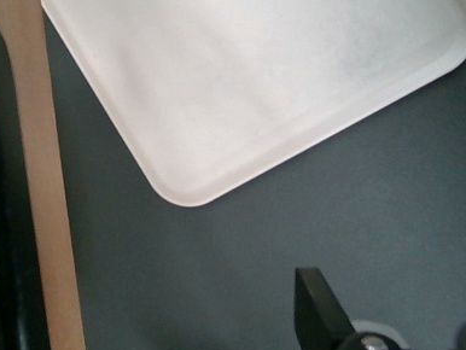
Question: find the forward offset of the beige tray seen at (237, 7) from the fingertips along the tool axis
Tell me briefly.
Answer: Looks like 21.4 centimeters.

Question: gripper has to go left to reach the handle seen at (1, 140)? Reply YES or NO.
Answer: YES.

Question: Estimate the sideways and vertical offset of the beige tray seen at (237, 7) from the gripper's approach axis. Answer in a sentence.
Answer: The gripper should go 5.0 centimeters to the right and 10.9 centimeters up.

